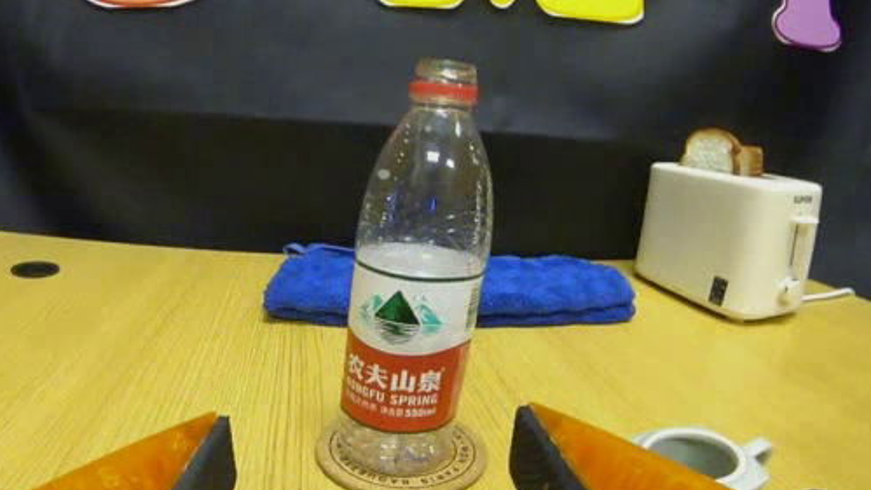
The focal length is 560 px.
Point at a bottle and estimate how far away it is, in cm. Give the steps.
Position in the image: (416, 286)
Edges: (355, 260), (482, 274)
Size in the image = √((482 − 355)² + (274 − 260)²) = 128 px
Actual size ≈ 5.3 cm
Distance from the camera = focal length × actual size ÷ size in the image = 560 × 5.3 ÷ 128 = 23.2 cm
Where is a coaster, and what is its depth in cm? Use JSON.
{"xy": [400, 468], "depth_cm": 22.7}
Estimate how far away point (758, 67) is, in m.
0.61
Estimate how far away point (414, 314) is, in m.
0.22
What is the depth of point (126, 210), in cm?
62.4
